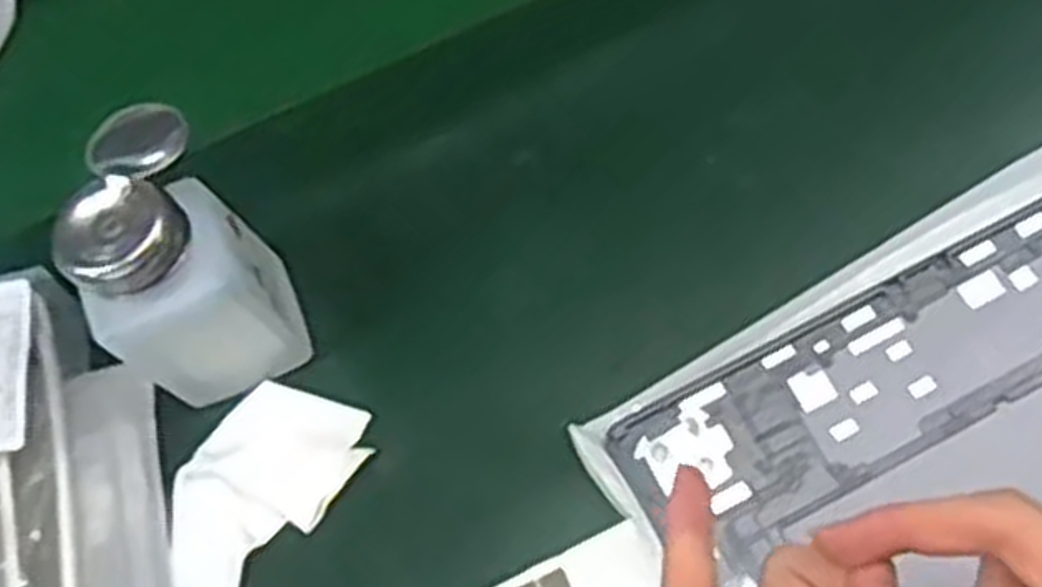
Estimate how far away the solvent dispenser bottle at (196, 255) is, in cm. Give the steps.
Endpoints: (109, 116), (286, 375)
Physical span: about 11.6 cm
Apparent span = sqrt((286 - 109)^2 + (375 - 116)^2) = 314 px
Focal length: about 1180 px
Depth = focal length * physical span / apparent span = 1180 * 11.6 / 314 = 43.6 cm
